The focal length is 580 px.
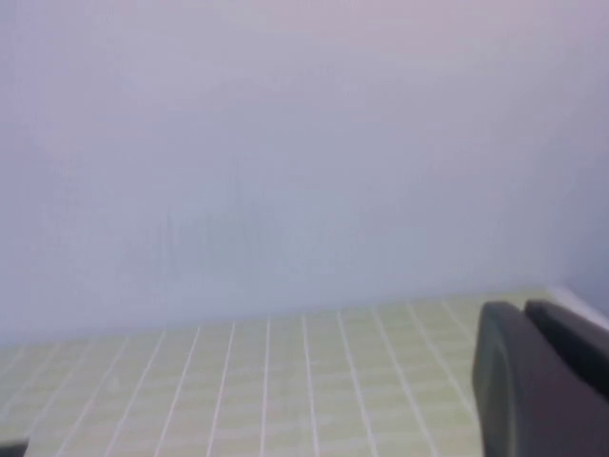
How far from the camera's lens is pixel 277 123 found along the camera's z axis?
0.730 metres

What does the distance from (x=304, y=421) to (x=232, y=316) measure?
288mm

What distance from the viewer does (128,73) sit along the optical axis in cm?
71.3

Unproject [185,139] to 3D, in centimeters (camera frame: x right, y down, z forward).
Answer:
(-15.1, -13.0, 74.1)

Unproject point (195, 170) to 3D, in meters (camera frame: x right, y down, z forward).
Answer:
(-0.140, -0.092, 0.756)

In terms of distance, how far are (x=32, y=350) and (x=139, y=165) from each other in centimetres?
29.5

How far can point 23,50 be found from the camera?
706mm

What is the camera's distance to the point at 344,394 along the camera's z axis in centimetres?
60.5

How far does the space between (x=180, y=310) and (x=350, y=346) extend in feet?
0.862

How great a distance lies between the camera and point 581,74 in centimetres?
70.4

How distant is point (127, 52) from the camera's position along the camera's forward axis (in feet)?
2.307

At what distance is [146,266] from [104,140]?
0.586 feet

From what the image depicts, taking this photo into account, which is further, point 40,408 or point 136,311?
point 136,311

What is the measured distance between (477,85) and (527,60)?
0.063 metres

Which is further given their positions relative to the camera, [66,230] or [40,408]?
[66,230]

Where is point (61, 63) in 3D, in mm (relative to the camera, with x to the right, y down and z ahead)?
(-294, -217, 711)

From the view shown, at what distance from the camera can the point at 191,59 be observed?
0.703 metres

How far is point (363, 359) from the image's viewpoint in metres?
0.674

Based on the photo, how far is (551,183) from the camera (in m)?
0.759

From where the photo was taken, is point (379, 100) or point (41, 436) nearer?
point (41, 436)

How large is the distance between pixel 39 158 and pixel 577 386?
0.789 meters
